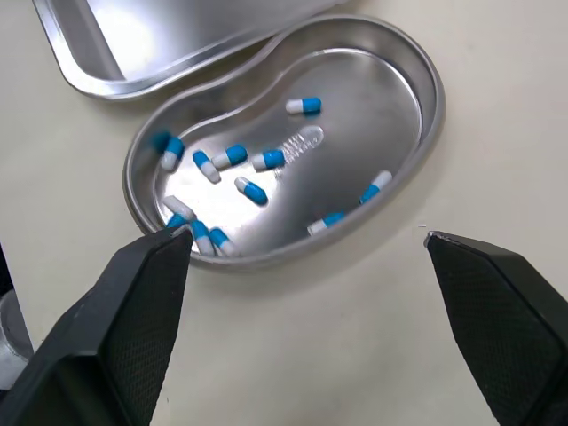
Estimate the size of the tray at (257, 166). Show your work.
Physical span ≈ 17.2 cm
Edge pixels: (147, 232), (431, 64)
Span in pixels = √((431 − 147)² + (232 − 64)²) = 330 px
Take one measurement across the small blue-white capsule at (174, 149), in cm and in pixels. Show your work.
Physical span ≈ 2.0 cm
Edge pixels: (165, 170), (179, 139)
Span in pixels = √((179 − 165)² + (170 − 139)²) = 34 px
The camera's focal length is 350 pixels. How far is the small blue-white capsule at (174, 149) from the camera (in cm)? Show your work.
Distance from the camera = focal length × physical span / span in pixels = 350 × 2.0 / 34 = 20.6 cm
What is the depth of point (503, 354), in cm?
6.8
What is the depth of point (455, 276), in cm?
8.8
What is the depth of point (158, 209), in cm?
18.9
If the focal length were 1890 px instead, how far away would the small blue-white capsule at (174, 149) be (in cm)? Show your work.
Distance from the camera = focal length × physical span / span in pixels = 1890 × 2.0 / 34 = 111.2 cm
